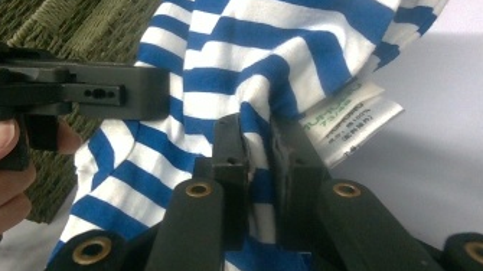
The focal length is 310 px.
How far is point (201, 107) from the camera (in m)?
0.106
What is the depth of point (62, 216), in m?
0.301
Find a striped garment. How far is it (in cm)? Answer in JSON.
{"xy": [276, 22], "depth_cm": 9.4}
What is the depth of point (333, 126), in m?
0.098
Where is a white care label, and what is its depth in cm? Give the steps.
Pixel: (349, 116)
Edges: (332, 98), (366, 139)
Size in pixels = sqrt((366 - 332)^2 + (139 - 98)^2) = 53 px
True size: about 1.6 cm
Distance = focal length * true size / size in pixels = 310 * 1.6 / 53 = 9.4 cm
